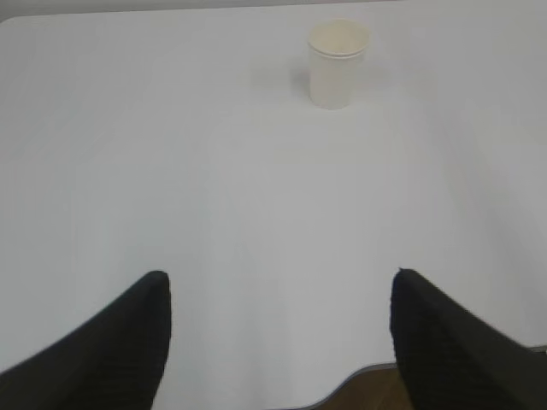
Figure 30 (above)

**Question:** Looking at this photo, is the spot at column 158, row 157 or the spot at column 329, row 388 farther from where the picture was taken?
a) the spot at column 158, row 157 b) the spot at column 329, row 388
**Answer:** a)

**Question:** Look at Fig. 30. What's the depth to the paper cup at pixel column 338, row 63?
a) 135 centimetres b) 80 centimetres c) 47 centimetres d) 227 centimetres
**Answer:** c)

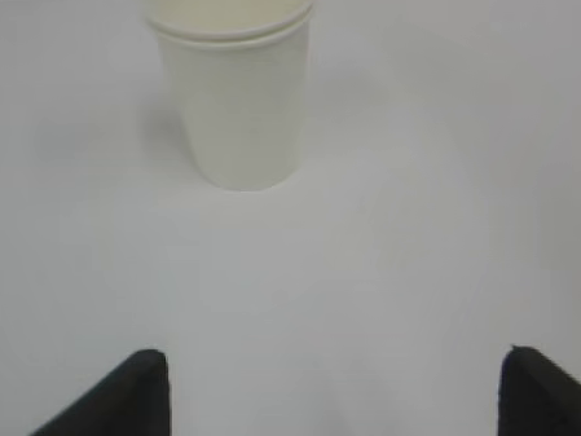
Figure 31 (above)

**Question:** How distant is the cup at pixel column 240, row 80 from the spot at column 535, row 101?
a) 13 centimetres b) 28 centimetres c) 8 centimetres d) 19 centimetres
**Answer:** d)

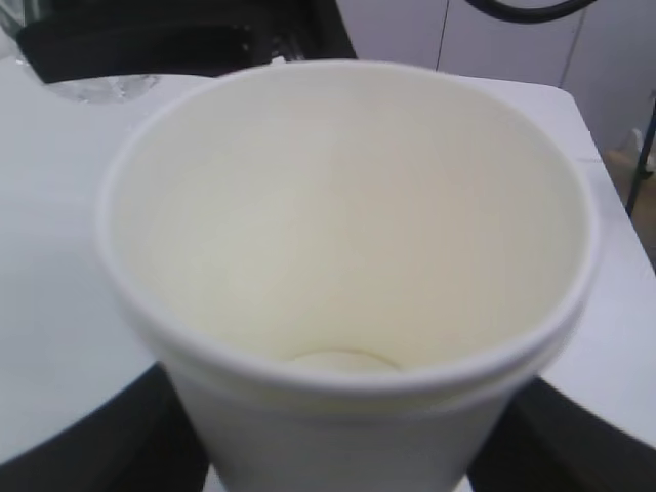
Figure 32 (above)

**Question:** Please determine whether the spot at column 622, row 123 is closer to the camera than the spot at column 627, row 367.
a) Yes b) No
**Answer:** b)

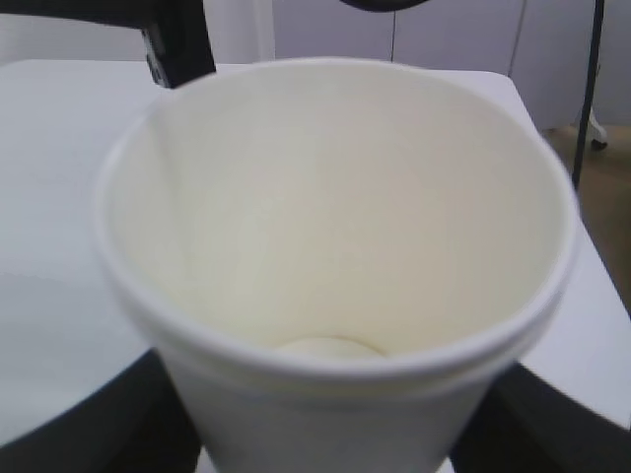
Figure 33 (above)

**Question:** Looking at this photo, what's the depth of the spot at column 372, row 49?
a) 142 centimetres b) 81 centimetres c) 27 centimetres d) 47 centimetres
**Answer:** a)

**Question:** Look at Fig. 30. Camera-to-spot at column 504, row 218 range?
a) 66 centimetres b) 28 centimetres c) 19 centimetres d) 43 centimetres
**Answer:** d)

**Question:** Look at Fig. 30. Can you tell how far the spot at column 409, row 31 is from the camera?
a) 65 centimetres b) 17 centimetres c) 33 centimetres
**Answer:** a)

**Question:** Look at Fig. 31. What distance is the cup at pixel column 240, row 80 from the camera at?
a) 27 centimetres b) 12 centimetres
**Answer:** a)

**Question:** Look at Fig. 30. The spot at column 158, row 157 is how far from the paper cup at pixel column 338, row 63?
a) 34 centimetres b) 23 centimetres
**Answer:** b)

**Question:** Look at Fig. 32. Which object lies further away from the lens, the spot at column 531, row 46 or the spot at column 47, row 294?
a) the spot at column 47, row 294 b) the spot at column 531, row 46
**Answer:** b)

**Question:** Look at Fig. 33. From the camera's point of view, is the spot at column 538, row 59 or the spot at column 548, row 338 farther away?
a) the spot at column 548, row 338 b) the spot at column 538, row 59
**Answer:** b)

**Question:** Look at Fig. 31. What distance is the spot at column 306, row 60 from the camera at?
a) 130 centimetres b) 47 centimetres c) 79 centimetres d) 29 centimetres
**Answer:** d)

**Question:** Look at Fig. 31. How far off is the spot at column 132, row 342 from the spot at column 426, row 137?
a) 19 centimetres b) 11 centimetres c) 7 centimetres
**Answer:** a)

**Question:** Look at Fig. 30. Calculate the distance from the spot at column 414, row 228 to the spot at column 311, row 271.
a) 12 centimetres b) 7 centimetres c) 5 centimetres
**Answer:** a)

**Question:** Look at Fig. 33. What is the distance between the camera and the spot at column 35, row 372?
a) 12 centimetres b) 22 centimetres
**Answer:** b)

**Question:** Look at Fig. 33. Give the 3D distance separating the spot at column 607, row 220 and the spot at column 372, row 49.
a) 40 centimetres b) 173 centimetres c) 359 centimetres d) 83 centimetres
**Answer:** d)

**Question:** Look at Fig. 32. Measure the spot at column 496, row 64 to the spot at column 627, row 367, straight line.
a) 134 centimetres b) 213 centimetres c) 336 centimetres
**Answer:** a)

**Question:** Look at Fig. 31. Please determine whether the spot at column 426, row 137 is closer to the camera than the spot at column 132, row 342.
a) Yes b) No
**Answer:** b)

